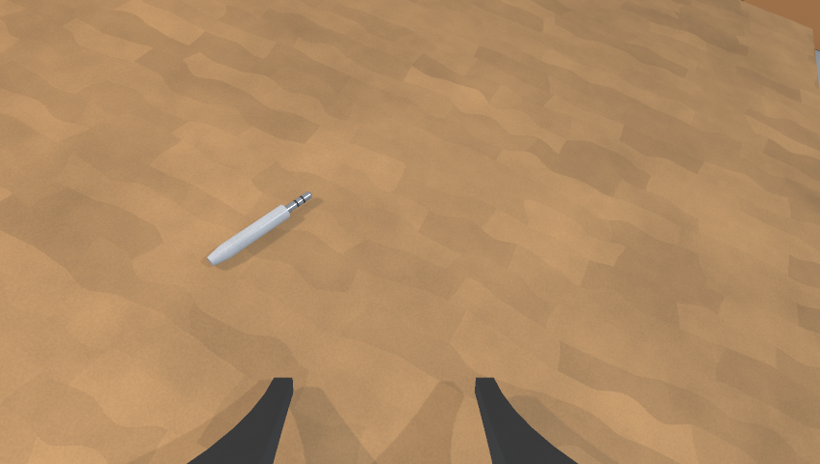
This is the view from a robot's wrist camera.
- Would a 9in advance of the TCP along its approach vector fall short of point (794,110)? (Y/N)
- N.
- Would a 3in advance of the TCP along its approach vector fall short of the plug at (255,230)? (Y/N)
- N.
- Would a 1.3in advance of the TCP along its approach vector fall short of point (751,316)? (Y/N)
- Y.
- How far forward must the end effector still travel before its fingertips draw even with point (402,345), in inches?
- 0.7in.
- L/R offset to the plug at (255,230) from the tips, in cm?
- Left 5.3cm.
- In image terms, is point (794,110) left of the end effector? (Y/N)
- N.
